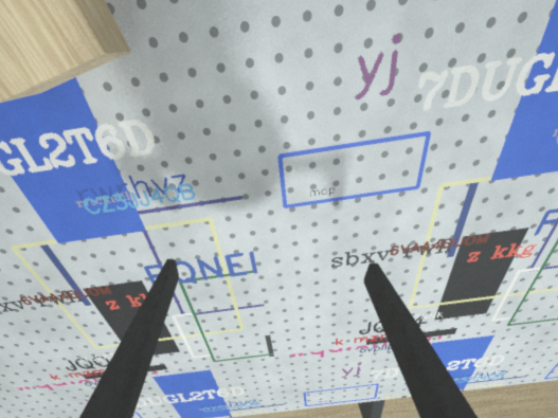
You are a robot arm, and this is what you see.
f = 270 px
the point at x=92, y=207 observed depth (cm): 18
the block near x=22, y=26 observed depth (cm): 10
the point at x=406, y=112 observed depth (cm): 17
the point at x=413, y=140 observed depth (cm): 18
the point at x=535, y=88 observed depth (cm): 17
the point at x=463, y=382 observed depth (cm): 35
